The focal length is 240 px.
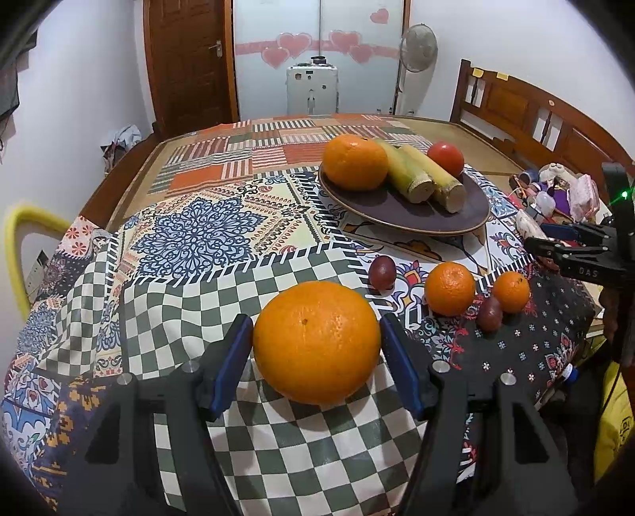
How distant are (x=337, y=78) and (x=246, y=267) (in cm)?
174.9

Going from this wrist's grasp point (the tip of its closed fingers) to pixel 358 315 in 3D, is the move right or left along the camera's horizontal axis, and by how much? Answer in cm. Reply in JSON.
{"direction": "right", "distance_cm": 1.8}

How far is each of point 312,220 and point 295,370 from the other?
0.527 ft

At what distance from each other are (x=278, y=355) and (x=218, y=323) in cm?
7.8

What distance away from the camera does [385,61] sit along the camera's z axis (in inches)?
63.33

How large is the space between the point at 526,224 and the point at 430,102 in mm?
1949

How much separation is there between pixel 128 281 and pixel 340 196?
0.686ft

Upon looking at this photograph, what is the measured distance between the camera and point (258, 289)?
0.173 meters

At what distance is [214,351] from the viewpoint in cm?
8.0

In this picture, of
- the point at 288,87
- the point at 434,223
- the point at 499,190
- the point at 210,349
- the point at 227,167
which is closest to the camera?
the point at 210,349

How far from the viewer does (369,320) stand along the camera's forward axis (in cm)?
10.4

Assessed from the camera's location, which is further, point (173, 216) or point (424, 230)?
point (173, 216)

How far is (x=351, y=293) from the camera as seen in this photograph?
11.4 cm

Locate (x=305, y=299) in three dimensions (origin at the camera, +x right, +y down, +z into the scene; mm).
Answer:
(-6, 20, 109)

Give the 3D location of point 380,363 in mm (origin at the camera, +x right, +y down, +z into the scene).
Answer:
(37, 64, 131)

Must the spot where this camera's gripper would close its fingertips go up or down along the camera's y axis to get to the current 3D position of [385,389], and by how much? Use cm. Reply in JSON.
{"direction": "down", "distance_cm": 4.1}

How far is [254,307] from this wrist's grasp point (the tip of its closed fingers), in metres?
0.053

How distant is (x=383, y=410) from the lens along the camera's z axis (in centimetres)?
11.0

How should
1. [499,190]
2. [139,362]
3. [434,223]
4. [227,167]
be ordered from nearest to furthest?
[139,362] → [434,223] → [499,190] → [227,167]

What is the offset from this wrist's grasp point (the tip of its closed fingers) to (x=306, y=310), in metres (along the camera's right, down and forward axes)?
(-0.005, -0.011, -0.027)

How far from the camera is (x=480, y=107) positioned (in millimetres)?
1101

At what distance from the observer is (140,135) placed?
1285 millimetres

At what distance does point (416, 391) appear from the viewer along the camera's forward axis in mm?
62

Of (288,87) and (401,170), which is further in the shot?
(288,87)

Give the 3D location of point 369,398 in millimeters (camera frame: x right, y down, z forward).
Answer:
(28, 79, 116)

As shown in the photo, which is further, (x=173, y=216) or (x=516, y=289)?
(x=173, y=216)

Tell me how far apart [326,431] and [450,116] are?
199.5 cm
